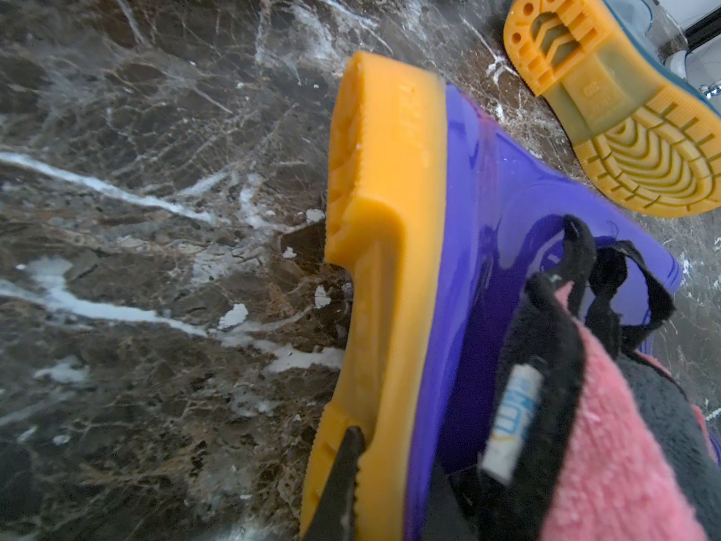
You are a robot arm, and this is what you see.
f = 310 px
pixel (465,251) distance to camera: 3.3 inches
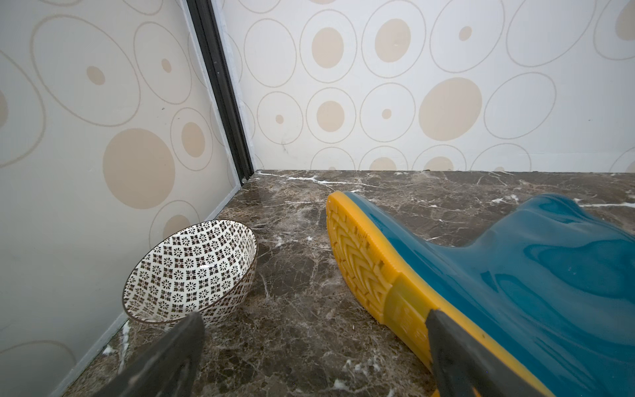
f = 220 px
the teal boot at (515,275) distance to camera: 7.2 inches
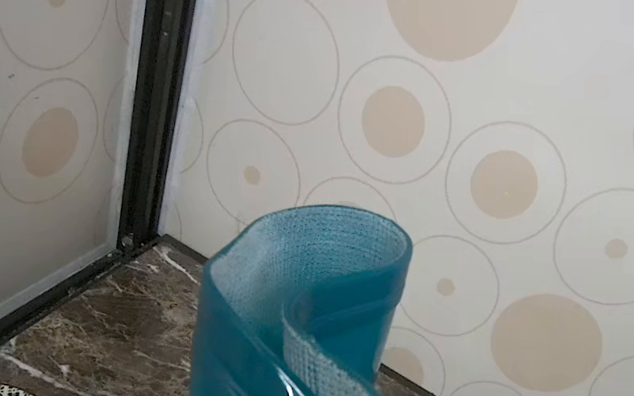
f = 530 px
pixel (121,192) distance to camera: 23.3 inches
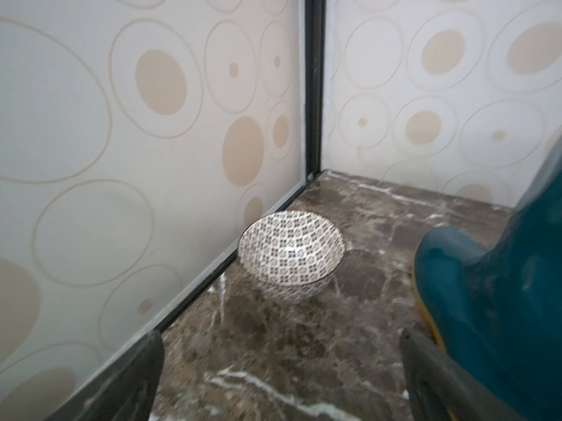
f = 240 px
pixel (197,304) distance to camera: 10.9 inches
